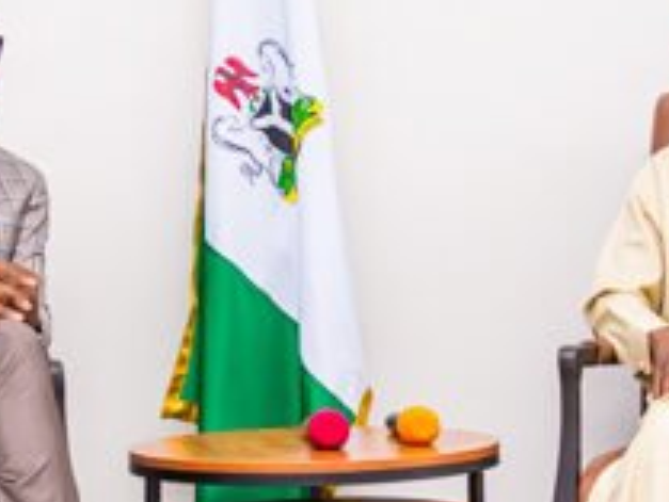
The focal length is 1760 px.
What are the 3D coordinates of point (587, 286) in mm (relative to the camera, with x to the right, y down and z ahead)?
(524, 73, 3658)

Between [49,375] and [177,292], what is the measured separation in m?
0.89

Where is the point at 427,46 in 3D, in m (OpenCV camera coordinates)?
(0.19, -0.42, 3.60)

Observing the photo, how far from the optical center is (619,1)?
12.0ft

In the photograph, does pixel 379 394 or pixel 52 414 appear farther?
pixel 379 394

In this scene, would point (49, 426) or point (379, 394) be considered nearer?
point (49, 426)

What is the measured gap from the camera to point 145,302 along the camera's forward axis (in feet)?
11.5

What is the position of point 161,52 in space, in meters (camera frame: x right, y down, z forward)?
(-0.34, -0.39, 3.51)

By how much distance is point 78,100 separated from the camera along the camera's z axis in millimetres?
3494

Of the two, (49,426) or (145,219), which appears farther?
(145,219)

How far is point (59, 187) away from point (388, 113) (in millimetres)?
682

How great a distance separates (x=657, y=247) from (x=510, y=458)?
715mm

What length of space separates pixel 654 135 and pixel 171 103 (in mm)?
951

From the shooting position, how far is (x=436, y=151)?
361 centimetres

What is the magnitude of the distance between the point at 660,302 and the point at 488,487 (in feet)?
2.29

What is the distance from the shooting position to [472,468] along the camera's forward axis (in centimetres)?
261

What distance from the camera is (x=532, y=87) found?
11.9 feet

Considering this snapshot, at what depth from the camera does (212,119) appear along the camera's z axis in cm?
330

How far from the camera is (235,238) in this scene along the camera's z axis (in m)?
3.27

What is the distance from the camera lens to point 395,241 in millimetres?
3592

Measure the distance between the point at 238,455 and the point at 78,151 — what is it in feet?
3.61
